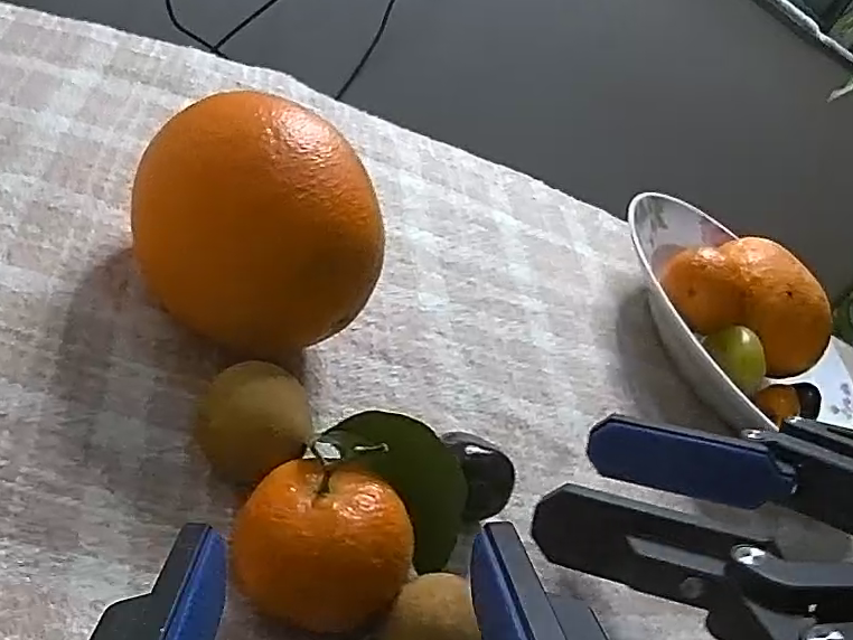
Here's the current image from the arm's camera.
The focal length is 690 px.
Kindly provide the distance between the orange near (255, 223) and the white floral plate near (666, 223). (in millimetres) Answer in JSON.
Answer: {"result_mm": 265}
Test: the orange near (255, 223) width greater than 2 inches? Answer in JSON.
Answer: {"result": true}
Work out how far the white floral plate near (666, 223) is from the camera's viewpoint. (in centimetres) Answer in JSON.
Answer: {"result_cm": 33.4}
